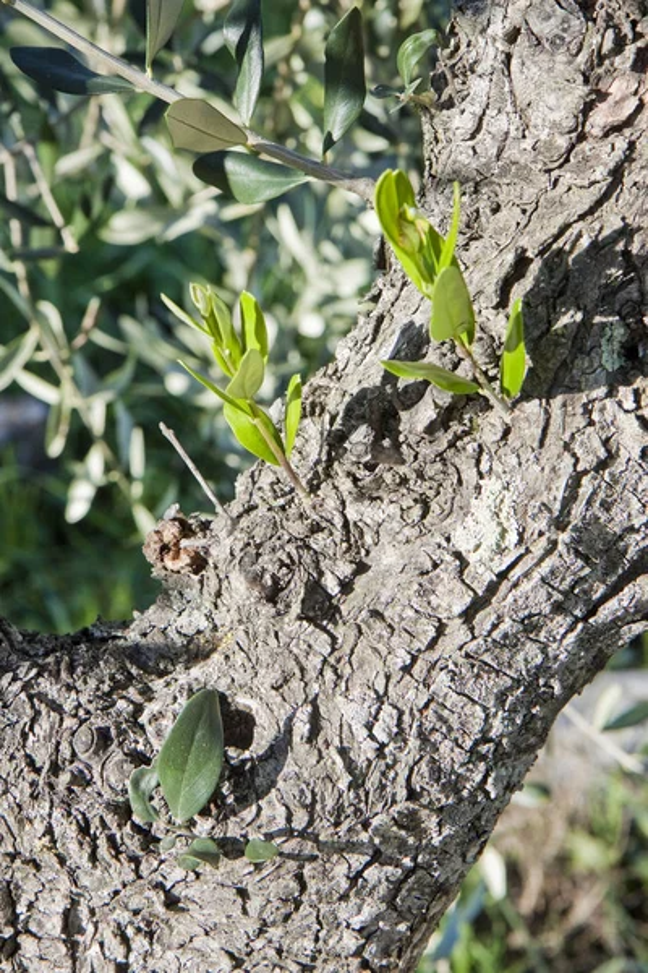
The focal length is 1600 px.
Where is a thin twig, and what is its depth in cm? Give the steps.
Position in the image: (195, 471)
Edge pixels: (161, 422), (232, 524)
Span in pixels = sqrt((232 - 161)**2 + (524 - 422)**2) = 124 px
True span ~ 3.9 cm
Depth = focal length * true span / span in pixels = 1600 * 3.9 / 124 = 50.3 cm
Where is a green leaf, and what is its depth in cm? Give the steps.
Position in the image: (344, 77)
Edge pixels: (324, 153), (352, 7)
Span in pixels = sqrt((352 - 324)**2 + (153 - 7)**2) = 149 px
True span ~ 4.7 cm
Depth = focal length * true span / span in pixels = 1600 * 4.7 / 149 = 50.5 cm
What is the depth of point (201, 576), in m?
0.509
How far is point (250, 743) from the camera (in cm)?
48.1
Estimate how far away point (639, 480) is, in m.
0.461
